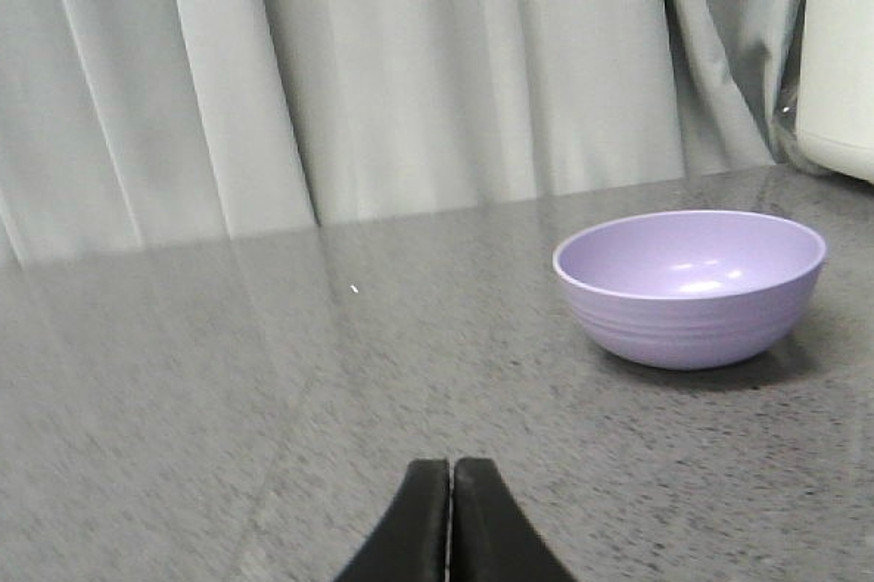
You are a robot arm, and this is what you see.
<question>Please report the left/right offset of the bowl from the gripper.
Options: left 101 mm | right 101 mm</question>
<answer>right 101 mm</answer>
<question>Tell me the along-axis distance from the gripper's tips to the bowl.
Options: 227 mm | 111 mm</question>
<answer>227 mm</answer>
